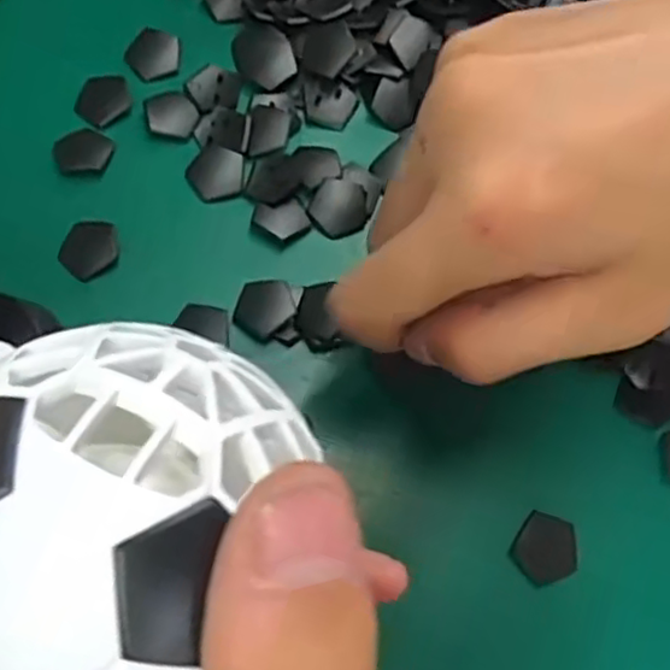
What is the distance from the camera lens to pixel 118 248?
24.6cm

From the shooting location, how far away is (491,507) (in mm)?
232

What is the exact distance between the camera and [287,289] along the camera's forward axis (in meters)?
0.25

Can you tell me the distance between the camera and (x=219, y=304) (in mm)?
244

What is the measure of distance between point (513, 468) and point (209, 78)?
0.542 ft

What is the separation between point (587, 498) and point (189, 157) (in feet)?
0.54

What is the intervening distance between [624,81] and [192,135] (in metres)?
0.15

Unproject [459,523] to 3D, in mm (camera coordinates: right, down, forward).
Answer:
(36, 55, 231)

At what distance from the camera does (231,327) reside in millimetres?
243

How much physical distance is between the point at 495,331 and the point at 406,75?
0.426 feet

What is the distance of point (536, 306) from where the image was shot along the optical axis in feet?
0.58

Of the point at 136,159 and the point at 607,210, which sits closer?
the point at 607,210

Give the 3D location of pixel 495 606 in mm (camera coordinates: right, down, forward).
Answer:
(45, 76, 221)

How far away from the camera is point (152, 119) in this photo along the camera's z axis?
0.870 ft

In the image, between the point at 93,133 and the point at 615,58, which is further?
the point at 93,133

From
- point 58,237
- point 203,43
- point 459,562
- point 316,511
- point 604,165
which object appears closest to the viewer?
point 316,511

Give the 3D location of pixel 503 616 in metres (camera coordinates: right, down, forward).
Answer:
(0.046, 0.078, 0.220)

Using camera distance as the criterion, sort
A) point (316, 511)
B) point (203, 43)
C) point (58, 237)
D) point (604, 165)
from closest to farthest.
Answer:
point (316, 511) < point (604, 165) < point (58, 237) < point (203, 43)

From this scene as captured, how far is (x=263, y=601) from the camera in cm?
8.6

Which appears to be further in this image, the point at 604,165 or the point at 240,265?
the point at 240,265

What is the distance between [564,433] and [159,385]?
0.17m

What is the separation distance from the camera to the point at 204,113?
0.27 metres
